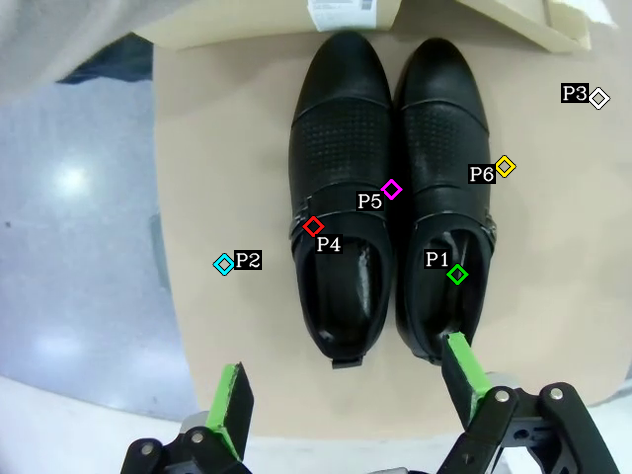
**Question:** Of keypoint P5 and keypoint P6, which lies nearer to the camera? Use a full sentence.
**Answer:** Of keypoint P5 and keypoint P6, nearest the camera position is keypoint P5.

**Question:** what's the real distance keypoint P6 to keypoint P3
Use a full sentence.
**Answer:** Measured point to point, keypoint P6 and keypoint P3 are 15.2 cm apart.

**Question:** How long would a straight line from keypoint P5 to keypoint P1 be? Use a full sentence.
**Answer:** In the real scene, keypoint P5 and keypoint P1 are separated by 8.2 cm, point to point.

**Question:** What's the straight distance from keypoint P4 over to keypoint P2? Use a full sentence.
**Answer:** The segment joining keypoint P4 and keypoint P2 has a length of 14.1 cm.

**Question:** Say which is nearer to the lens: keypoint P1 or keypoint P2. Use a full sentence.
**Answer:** Between keypoint P1 and keypoint P2, the lens is nearest to keypoint P1.

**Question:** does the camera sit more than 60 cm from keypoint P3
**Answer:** no

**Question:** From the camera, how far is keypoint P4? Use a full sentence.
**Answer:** From the viewpoint of this photo, keypoint P4 is 25.0 cm away.

